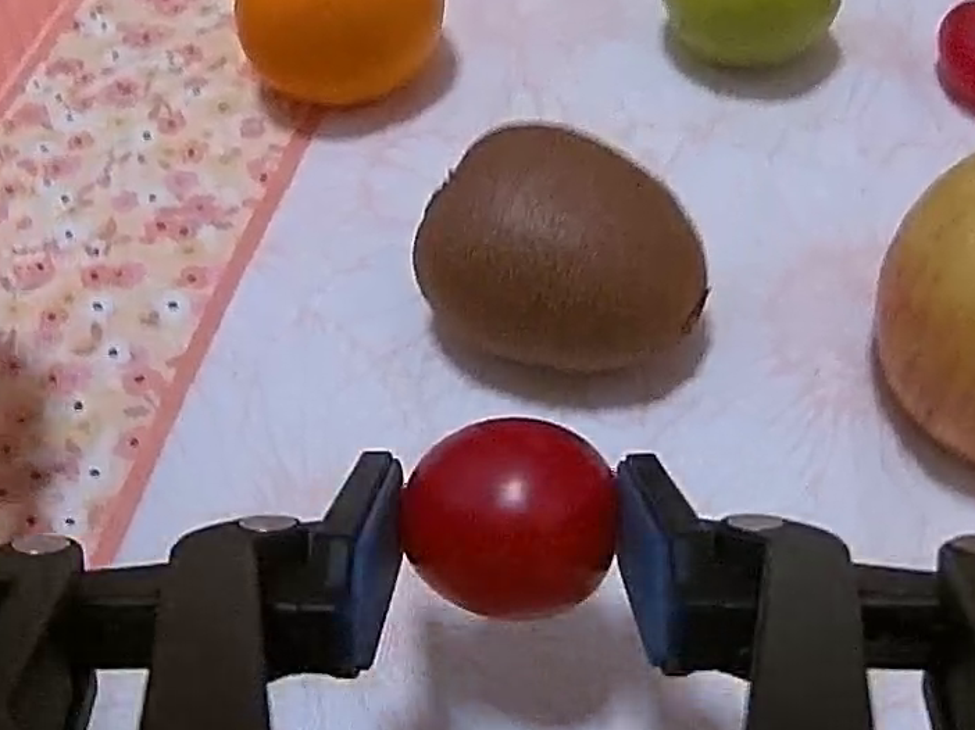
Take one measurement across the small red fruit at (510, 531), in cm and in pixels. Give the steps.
Physical span ≈ 2.7 cm
Edges: (510, 418), (510, 621)
Span in the image = 621 - 418 = 203 px
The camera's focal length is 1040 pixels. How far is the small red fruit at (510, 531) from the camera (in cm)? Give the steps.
Depth = focal length * physical span / span in the image = 1040 * 2.7 / 203 = 13.8 cm
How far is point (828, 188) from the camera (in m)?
0.26
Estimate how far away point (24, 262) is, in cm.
26.4
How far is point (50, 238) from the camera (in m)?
0.27
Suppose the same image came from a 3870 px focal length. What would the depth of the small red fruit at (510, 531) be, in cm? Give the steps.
Depth = focal length * physical span / span in the image = 3870 * 2.7 / 203 = 51.5 cm
